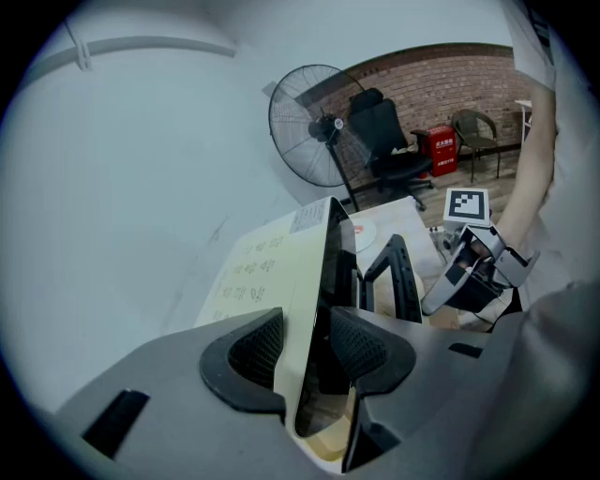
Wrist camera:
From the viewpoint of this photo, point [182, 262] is 13.1 in away.
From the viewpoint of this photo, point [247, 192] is 23.5 in away.
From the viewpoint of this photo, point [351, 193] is 43.3 in away.
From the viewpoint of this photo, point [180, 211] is 13.9 in away.
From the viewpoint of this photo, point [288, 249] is 5.4 in away.
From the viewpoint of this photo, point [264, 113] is 33.4 in away.
